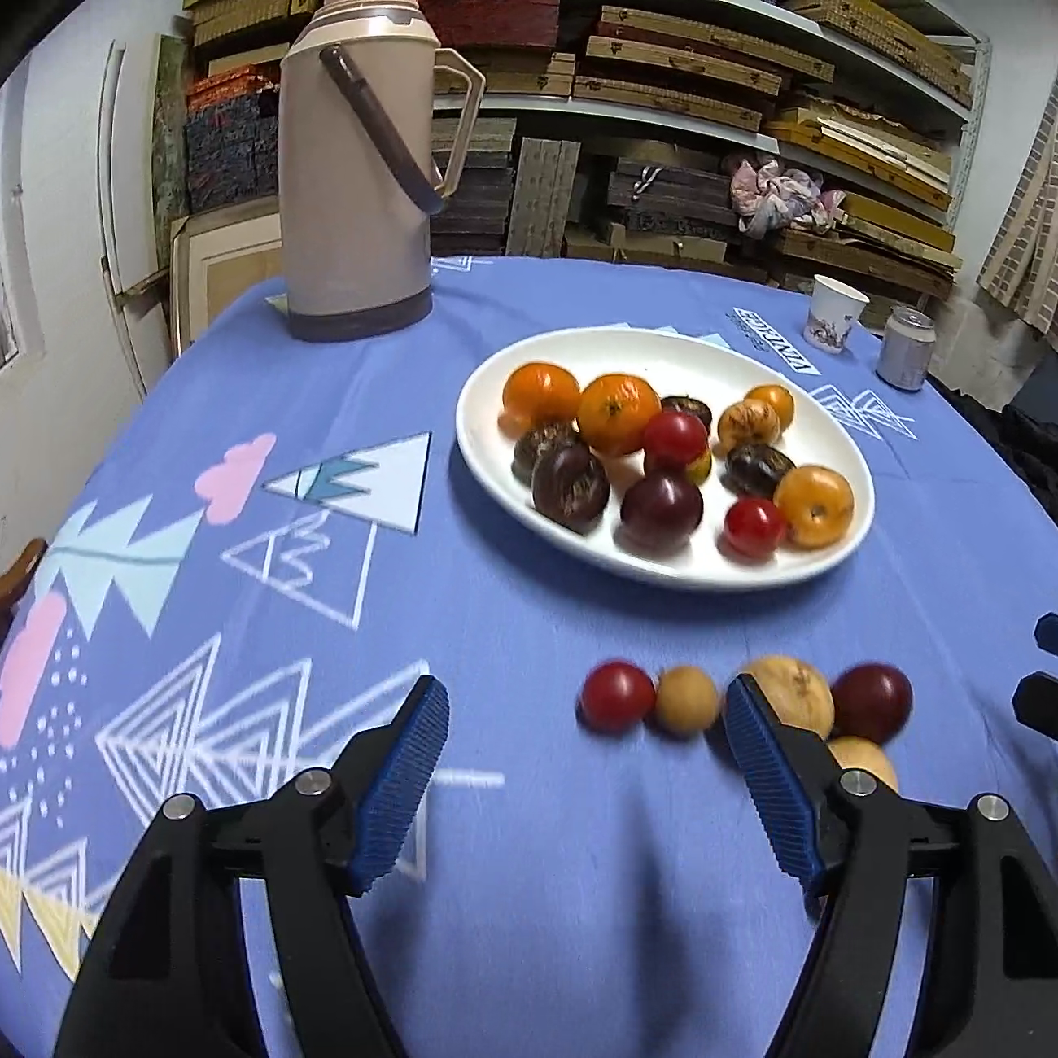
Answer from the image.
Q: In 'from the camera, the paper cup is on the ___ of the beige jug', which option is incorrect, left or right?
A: Left.
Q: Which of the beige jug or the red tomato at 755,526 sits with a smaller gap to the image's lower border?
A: The red tomato.
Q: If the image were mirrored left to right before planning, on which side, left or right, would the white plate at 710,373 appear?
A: Left.
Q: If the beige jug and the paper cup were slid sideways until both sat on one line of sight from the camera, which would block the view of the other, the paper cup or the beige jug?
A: The beige jug.
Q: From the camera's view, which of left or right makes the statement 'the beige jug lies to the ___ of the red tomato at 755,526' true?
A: Left.
